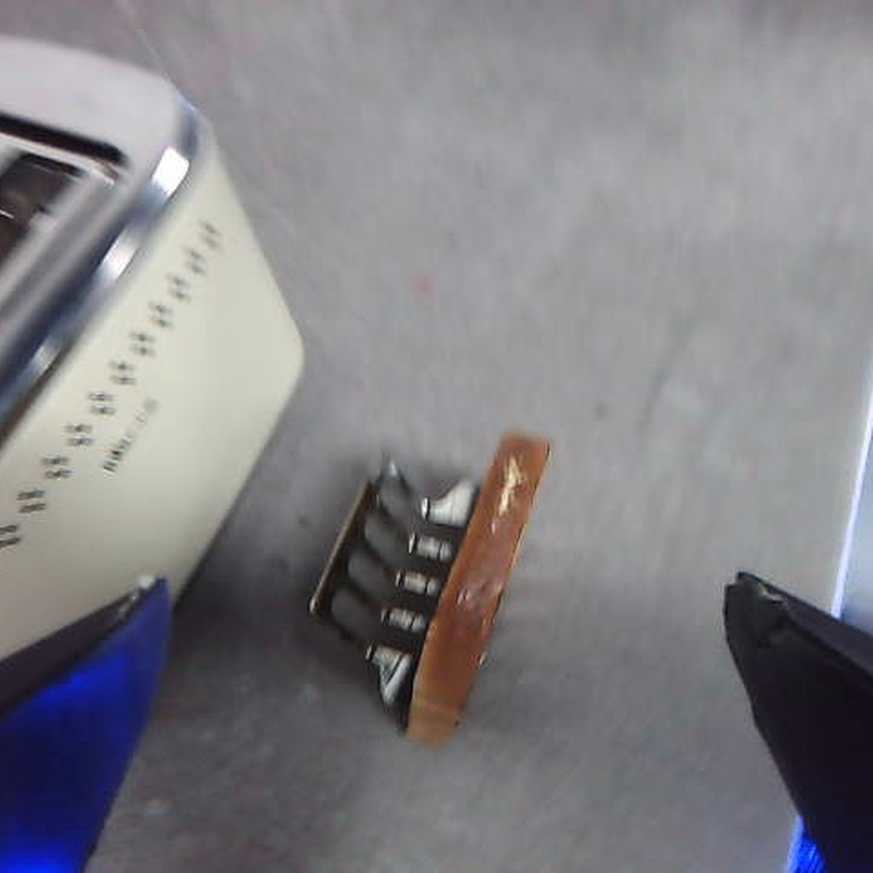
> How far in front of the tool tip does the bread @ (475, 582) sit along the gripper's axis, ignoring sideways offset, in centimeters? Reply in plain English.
Depth-wise, along the approach, the bread @ (475, 582) lies in front of the fingers by 12.9 cm.
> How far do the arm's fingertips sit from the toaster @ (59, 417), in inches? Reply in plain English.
The gap between the jaw tips and the toaster @ (59, 417) is about 8.2 in.
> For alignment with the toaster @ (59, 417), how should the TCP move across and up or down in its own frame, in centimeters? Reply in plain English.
The alignment correction needed for the toaster @ (59, 417) in the gripper's frame is 13.3 cm left and 2.1 cm down.
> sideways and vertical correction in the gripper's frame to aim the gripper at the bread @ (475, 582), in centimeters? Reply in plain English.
To center the bread @ (475, 582) on the tool axis, the gripper moves 0.7 cm right and 6.7 cm down.
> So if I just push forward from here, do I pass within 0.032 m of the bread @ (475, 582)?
nope
